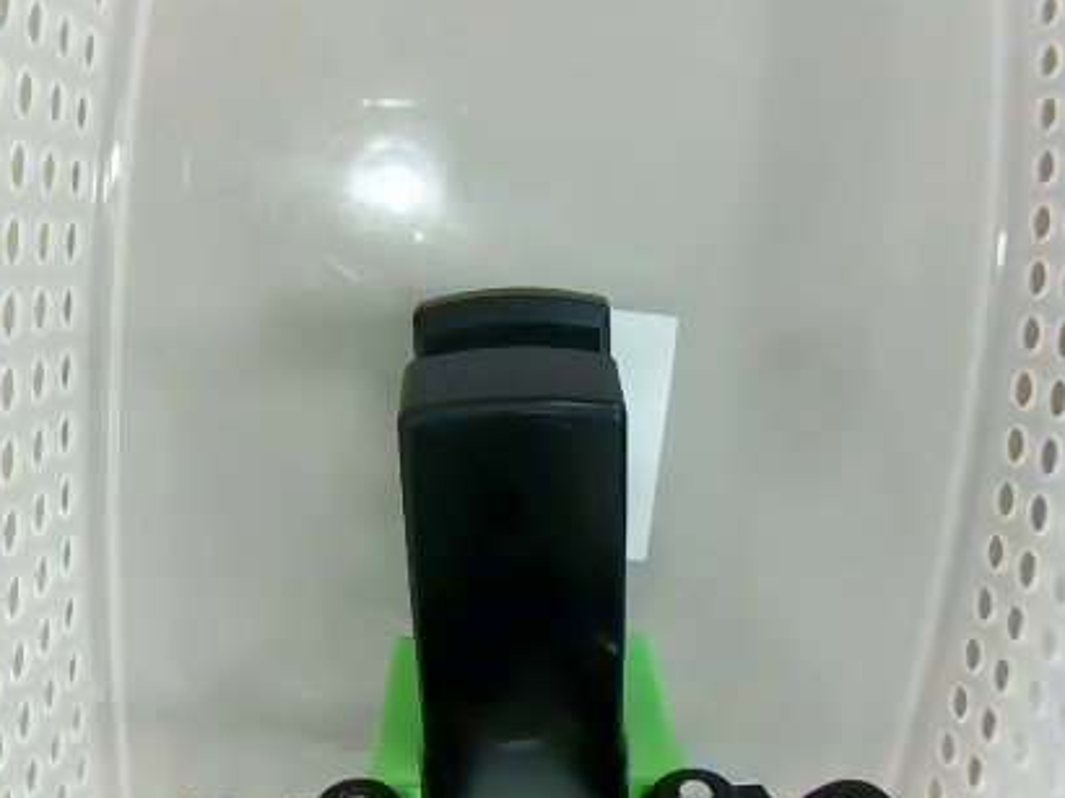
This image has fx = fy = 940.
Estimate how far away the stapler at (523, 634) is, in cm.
11.2
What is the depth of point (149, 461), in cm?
18.0
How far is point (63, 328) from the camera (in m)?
0.160
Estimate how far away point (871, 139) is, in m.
0.181
